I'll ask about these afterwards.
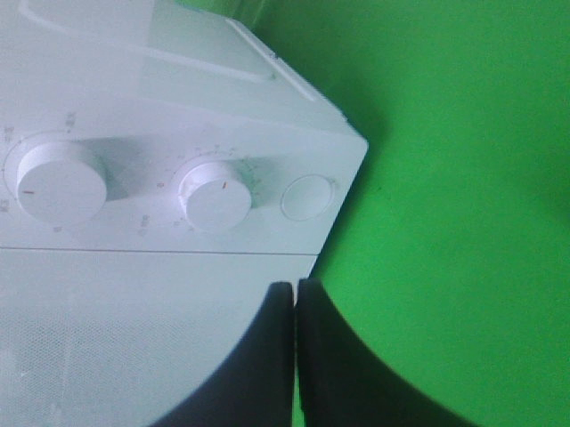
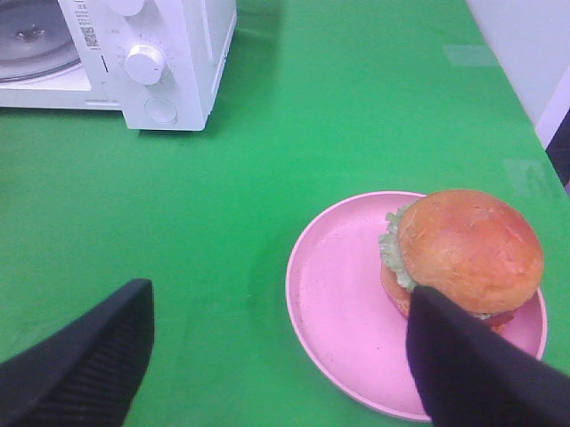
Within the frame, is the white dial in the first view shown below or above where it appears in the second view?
below
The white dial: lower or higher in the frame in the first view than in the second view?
lower
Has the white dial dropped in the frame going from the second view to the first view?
yes
